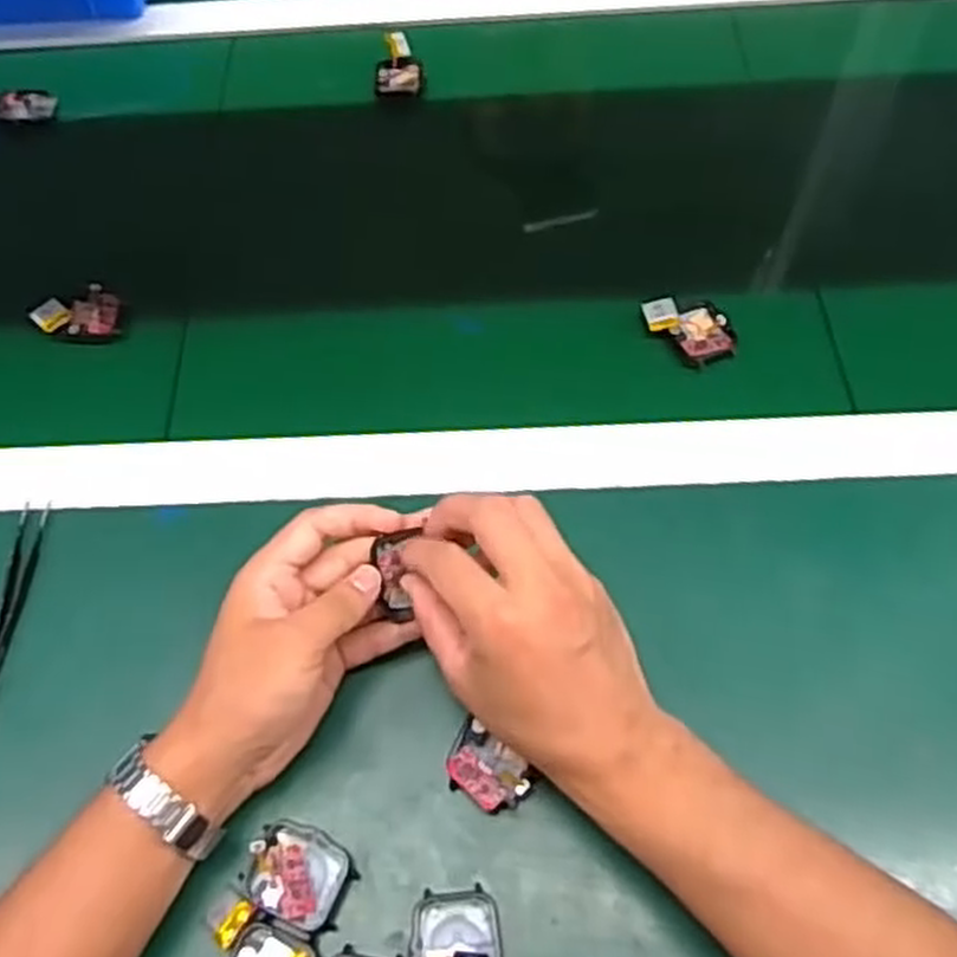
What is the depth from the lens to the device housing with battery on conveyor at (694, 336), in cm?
58.4
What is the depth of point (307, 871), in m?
0.42
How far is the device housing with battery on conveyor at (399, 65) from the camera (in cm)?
73.3
